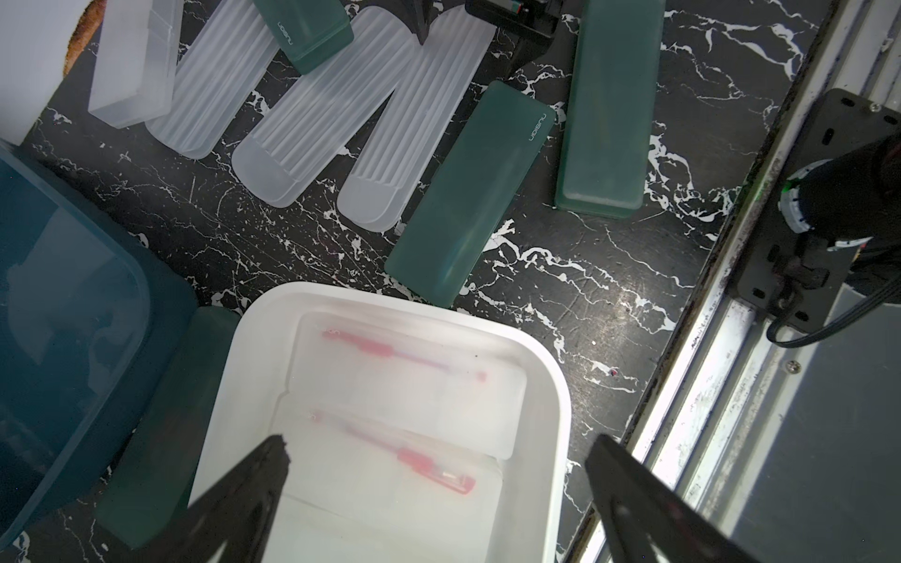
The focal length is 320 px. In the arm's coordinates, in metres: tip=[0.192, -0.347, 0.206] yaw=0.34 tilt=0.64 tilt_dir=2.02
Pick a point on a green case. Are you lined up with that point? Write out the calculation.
Green case: at (477, 180)
Going straight down, the gripper lands at: (457, 375)
Offset right in the picture ≈ 0.019 m
Offset up in the picture ≈ 0.157 m
Picture right, in the arm's axes = (cos(yaw), sin(yaw)) = (cos(0.34), sin(0.34)) = (0.943, 0.333)
Picture up, in the arm's axes = (-sin(yaw), cos(yaw)) = (-0.333, 0.943)
Move = offset right · picture right + offset up · picture up = 0.019 · (0.943, 0.333) + 0.157 · (-0.333, 0.943) = (-0.034, 0.154) m
Goal = tip + move = (0.192, -0.347) + (-0.034, 0.154) = (0.158, -0.193) m
Length of the move = √((-0.034)² + 0.154²) = 0.158 m
Lined up (within 0.02 m)? 0.158 ≥ 0.02, so no
